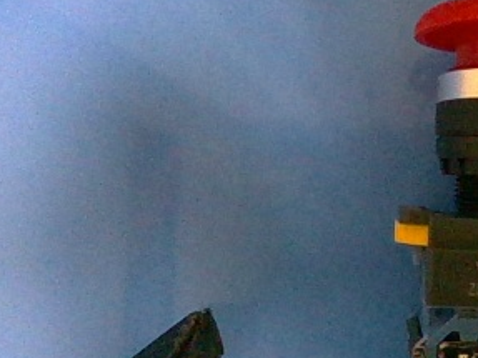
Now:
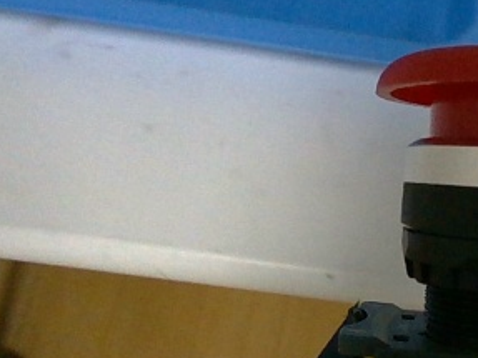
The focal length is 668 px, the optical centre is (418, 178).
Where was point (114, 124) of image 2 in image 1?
out of view
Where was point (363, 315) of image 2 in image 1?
on the gripper
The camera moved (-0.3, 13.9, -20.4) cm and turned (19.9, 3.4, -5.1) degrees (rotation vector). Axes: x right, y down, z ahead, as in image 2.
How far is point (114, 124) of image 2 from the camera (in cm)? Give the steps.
Match in image 1: out of view, so can't triangulate
Estimated depth: about 28.1 cm
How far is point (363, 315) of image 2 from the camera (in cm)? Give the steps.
Match in image 1: it moves with the camera, so can't triangulate
Estimated depth: about 9.5 cm
